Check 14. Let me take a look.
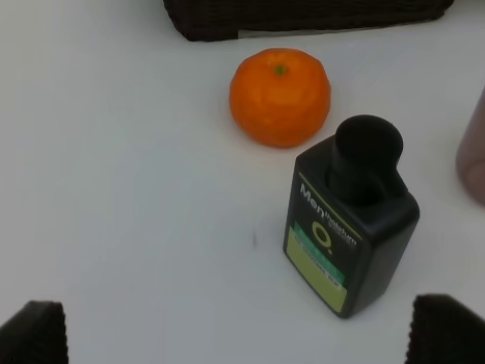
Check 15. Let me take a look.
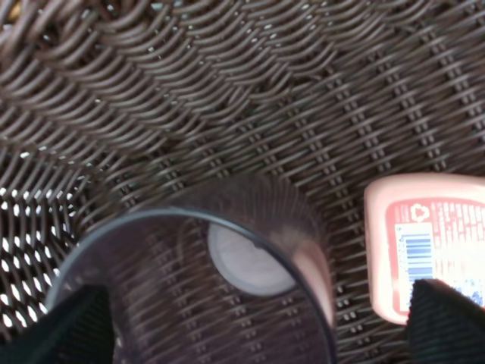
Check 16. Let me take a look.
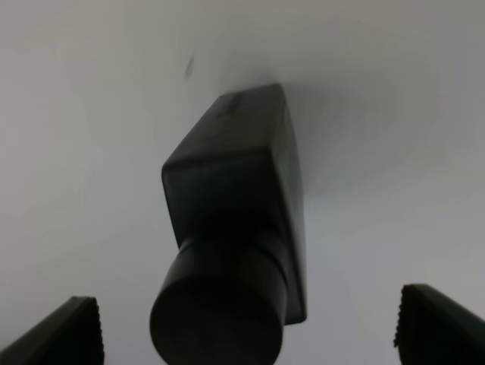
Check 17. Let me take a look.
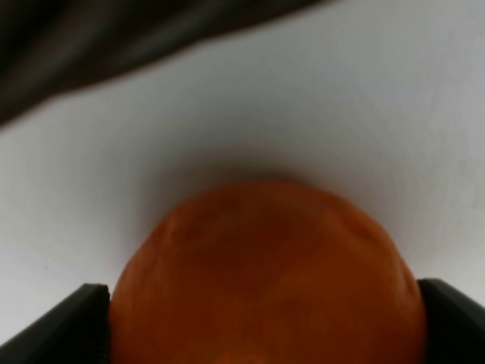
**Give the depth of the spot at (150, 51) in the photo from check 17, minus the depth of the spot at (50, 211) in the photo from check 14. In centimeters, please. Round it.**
-31 centimeters.

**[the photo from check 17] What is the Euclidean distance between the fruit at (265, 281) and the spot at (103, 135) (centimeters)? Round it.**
Roughly 6 centimeters.

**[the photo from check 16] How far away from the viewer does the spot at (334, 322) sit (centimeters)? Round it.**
Roughly 27 centimeters.

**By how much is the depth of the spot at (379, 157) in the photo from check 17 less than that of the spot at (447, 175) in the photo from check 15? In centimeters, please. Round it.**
4 centimeters.

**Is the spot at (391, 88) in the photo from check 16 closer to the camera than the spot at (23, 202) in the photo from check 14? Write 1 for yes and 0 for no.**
1

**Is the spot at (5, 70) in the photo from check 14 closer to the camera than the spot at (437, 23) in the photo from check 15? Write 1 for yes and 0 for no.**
0

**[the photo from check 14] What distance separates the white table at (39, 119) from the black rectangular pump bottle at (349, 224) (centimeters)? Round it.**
Roughly 27 centimeters.

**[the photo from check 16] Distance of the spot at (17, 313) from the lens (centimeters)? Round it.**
Roughly 31 centimeters.

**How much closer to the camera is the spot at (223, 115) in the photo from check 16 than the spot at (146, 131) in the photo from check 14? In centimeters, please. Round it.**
30 centimeters.

